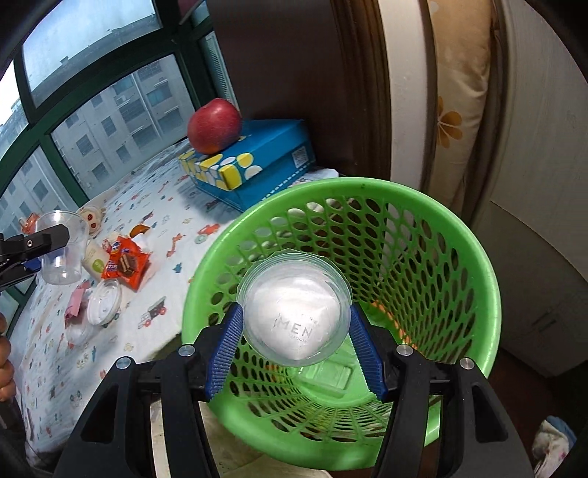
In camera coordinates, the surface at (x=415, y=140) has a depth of 17 in.
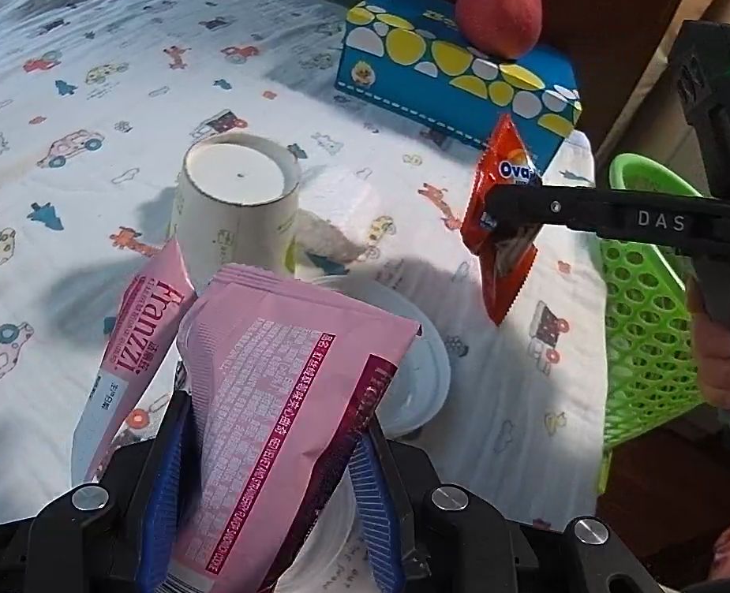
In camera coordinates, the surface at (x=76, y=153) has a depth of 11 in.
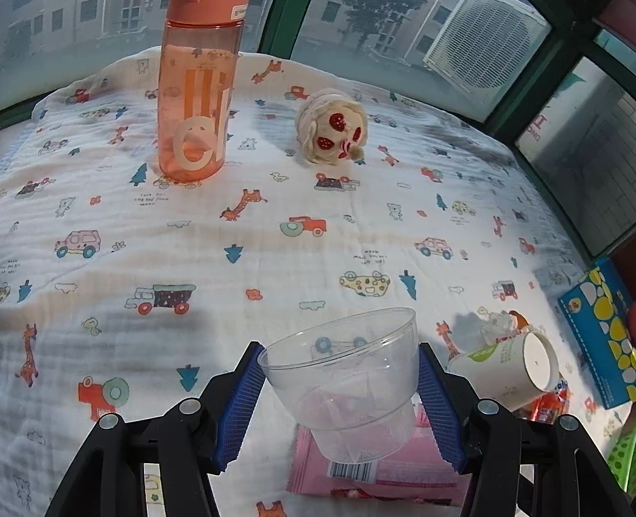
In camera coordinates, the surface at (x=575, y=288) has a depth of 13 in.
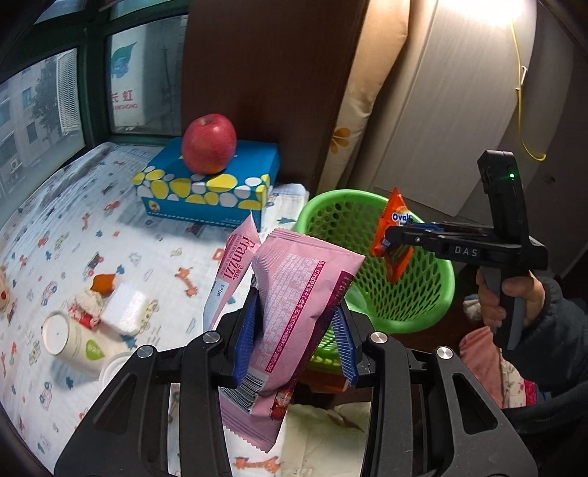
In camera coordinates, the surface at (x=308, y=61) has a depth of 11 in.
